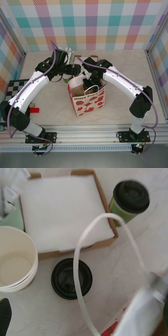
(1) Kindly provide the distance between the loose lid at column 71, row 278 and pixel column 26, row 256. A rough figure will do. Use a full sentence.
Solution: The distance from the loose lid at column 71, row 278 to pixel column 26, row 256 is 0.11 meters.
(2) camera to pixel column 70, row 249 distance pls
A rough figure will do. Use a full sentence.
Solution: Pixel column 70, row 249 sits 0.37 meters from the camera.
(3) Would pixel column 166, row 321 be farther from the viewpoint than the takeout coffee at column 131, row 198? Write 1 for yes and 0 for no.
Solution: 0
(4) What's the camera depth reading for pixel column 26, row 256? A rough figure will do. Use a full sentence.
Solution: In this image, the depth of pixel column 26, row 256 is roughly 0.31 meters.
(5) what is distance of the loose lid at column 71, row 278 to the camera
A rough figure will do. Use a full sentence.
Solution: The camera is separated from the loose lid at column 71, row 278 by 0.37 meters.
